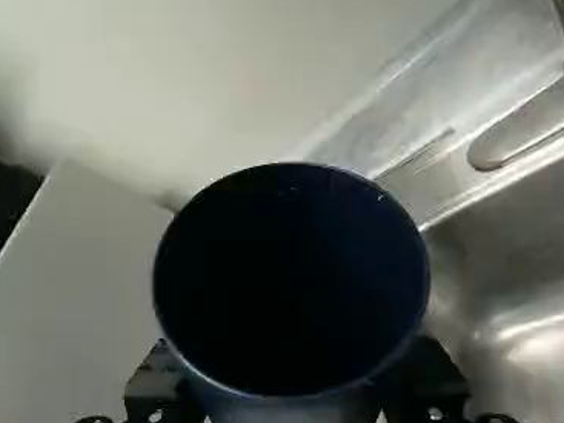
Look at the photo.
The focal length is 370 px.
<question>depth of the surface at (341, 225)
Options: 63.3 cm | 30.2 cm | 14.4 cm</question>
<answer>14.4 cm</answer>
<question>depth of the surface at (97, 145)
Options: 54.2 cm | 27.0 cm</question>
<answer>54.2 cm</answer>
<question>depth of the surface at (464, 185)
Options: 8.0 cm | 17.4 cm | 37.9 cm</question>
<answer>37.9 cm</answer>
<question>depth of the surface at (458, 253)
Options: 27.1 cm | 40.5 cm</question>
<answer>40.5 cm</answer>
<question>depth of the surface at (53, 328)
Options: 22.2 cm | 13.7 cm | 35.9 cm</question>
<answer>35.9 cm</answer>
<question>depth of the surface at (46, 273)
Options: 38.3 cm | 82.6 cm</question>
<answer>38.3 cm</answer>
